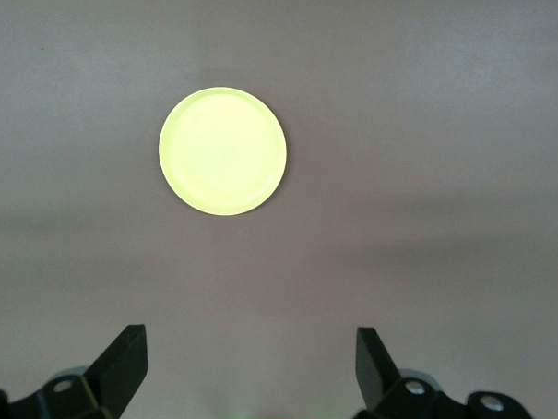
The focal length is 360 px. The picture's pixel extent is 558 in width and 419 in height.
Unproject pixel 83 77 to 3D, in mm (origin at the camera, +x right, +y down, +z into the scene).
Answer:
(-281, -190, 507)

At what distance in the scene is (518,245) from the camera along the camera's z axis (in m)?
0.569

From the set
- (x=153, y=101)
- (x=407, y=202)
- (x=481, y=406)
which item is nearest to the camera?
(x=481, y=406)

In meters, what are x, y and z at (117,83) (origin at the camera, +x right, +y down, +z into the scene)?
(-0.233, -0.182, 0.509)

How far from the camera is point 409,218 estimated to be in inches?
21.98

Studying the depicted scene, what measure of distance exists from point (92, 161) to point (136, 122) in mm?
93

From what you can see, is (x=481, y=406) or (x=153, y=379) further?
(x=153, y=379)

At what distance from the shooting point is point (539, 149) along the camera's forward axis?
532 millimetres

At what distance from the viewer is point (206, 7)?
485mm

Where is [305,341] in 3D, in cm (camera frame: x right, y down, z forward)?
(4.6, 22.5, 61.2)

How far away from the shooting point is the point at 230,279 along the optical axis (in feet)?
1.914

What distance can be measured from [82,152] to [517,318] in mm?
755

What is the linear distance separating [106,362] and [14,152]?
0.553m

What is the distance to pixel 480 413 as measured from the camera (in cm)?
9.3

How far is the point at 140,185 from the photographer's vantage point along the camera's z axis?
0.546m

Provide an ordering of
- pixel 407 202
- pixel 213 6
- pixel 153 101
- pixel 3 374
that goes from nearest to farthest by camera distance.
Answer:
pixel 213 6, pixel 153 101, pixel 407 202, pixel 3 374

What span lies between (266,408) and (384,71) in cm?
60.1

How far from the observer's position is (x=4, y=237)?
0.565m

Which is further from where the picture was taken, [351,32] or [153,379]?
[153,379]

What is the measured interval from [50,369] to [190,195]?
0.414 m

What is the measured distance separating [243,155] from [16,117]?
34.0 cm

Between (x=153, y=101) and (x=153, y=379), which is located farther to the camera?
(x=153, y=379)

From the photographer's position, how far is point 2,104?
516mm
